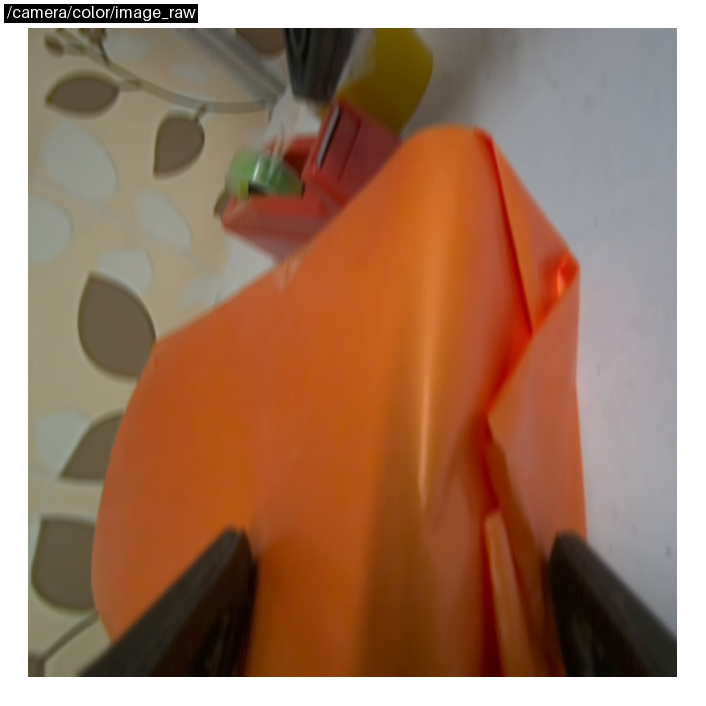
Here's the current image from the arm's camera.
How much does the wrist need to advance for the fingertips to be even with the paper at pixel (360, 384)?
Along the gripper's pointing direction, the paper at pixel (360, 384) lies ahead of the fingertips by 0.011 m.
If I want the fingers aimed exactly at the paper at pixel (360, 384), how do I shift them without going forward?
The lateral and vertical move bringing the gripper in line with the paper at pixel (360, 384) is 0.009 m to the left and 0.041 m up.
